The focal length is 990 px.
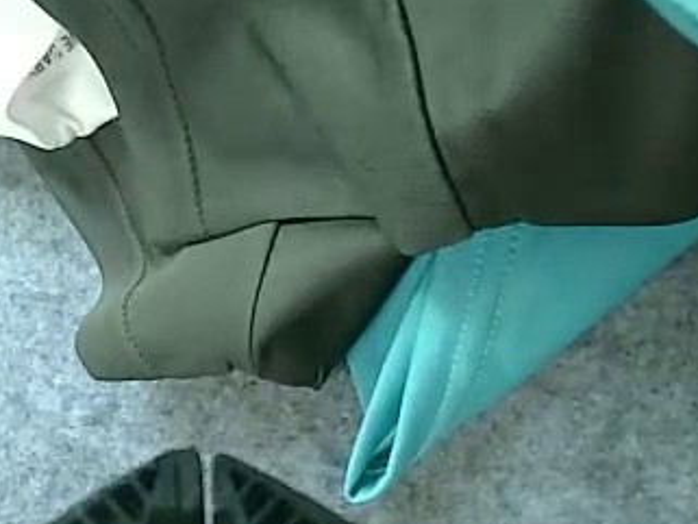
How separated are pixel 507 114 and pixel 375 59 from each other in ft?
0.086

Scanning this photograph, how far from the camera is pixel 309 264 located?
0.193 metres

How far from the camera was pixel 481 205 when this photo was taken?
168 mm

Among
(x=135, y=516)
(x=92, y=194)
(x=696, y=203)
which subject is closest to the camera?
(x=135, y=516)

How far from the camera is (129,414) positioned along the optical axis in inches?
9.38

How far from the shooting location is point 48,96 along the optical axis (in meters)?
0.212

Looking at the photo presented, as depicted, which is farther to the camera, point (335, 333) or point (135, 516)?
point (335, 333)

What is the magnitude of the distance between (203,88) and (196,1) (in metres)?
0.017

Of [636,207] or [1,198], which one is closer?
[636,207]

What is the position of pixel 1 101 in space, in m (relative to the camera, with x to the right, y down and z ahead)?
(-0.074, -0.035, 0.207)

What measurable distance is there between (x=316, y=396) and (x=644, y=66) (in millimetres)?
109

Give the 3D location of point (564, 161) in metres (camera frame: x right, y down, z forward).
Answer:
(0.033, -0.016, 0.160)

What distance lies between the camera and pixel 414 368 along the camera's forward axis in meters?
0.197

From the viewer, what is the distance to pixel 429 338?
19.6 centimetres

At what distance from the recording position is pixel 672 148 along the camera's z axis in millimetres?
156

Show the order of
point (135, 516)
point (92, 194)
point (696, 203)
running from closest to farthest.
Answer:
point (135, 516) → point (696, 203) → point (92, 194)

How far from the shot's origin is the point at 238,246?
199 millimetres

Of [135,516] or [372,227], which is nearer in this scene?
[135,516]

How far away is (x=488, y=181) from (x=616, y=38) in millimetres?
29

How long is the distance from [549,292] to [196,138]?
76 millimetres

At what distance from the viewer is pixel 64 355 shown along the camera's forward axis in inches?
9.48

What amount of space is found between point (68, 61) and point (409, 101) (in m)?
0.083

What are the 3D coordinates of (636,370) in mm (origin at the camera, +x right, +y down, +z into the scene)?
(59, 23, 211)
